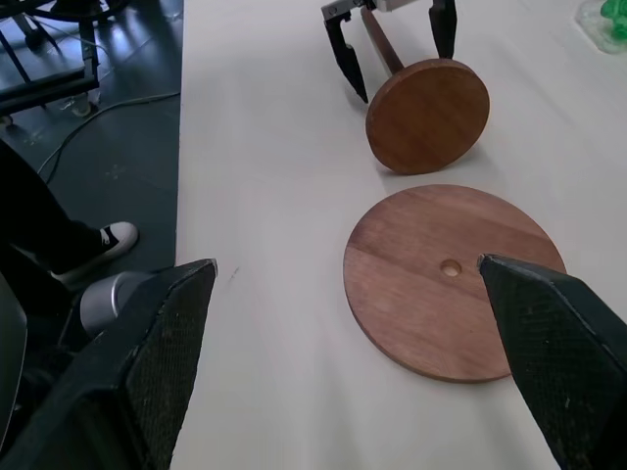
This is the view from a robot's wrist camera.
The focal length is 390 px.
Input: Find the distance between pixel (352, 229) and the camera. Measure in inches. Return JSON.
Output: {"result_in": 11.4}
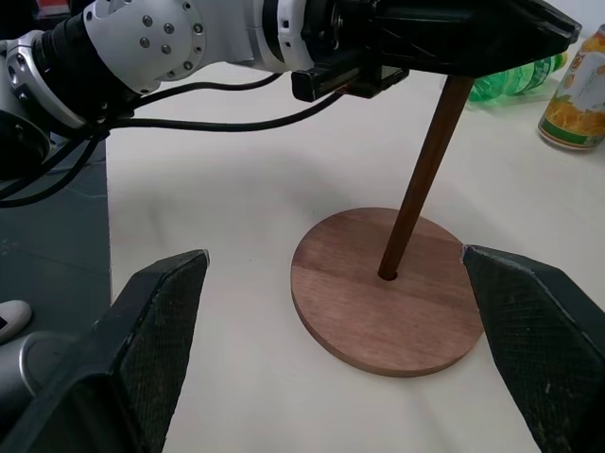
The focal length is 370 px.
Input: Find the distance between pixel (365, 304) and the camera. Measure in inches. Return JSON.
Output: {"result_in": 9.9}
